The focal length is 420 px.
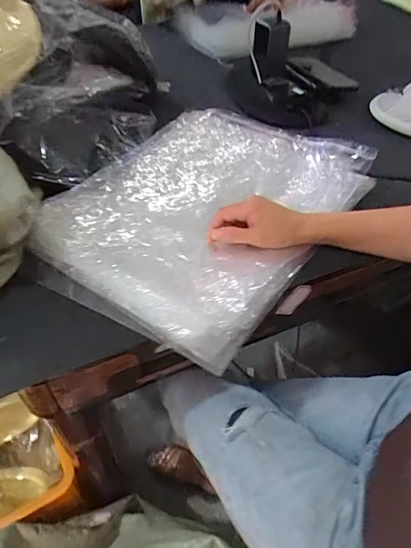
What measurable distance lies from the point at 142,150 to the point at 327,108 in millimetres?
413

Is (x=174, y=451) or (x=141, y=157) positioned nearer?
(x=141, y=157)

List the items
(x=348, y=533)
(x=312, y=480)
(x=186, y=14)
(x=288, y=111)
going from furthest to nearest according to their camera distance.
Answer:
1. (x=186, y=14)
2. (x=288, y=111)
3. (x=312, y=480)
4. (x=348, y=533)

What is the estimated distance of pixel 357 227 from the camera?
52.6cm

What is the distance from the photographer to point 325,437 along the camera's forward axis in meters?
0.579

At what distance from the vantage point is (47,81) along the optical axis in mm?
576

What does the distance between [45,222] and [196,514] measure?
0.824 metres

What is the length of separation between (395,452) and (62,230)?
1.509 ft

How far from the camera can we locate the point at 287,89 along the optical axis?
835 mm

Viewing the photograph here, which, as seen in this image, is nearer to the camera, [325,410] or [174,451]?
[325,410]

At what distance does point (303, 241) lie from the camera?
526mm

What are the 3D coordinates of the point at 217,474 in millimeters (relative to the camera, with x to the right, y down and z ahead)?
(16, 267, 555)

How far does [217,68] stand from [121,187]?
1.930 feet

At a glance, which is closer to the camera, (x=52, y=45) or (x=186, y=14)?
(x=52, y=45)

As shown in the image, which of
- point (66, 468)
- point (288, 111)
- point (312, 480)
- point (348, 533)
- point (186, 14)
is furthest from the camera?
point (186, 14)

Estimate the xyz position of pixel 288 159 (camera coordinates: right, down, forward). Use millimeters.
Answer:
(127, -176, 640)

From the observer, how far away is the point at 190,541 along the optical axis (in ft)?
2.305

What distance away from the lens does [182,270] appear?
0.487 m

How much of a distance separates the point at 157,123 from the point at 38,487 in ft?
2.133

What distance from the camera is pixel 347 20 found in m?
1.209

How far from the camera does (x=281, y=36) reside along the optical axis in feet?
2.773

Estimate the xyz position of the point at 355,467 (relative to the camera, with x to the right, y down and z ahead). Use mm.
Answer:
(189, 245, 527)

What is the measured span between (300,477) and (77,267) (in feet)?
1.206
